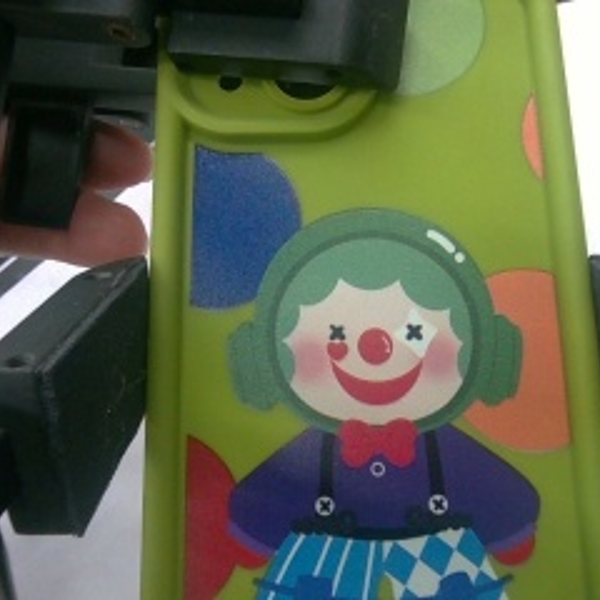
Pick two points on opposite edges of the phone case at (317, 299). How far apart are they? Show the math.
Real size ≈ 6.7 cm
Edges: (153, 299), (588, 299)
Apparent size = 588 - 153 = 435 px
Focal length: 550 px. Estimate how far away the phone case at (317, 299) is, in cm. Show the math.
Depth = focal length · real size / apparent size = 550 · 6.7 / 435 = 8.5 cm
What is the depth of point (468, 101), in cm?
9.1
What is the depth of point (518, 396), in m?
0.08
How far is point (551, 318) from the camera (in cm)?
8.3
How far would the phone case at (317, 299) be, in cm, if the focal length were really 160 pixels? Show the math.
Depth = focal length · real size / apparent size = 160 · 6.7 / 435 = 2.5 cm
